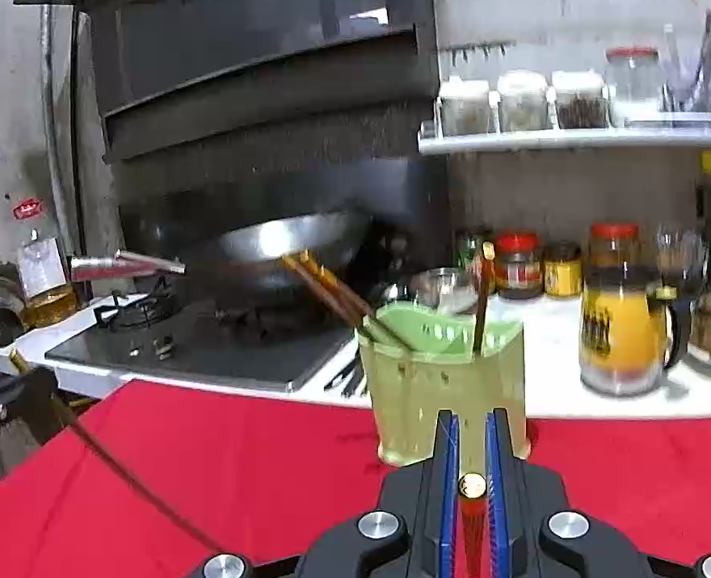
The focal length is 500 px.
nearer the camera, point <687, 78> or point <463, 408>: point <463, 408>
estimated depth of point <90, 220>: 1376 millimetres
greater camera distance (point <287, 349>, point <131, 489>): point <287, 349>
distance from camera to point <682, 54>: 566 millimetres
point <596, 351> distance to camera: 486 millimetres
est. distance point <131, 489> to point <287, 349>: 342 millimetres
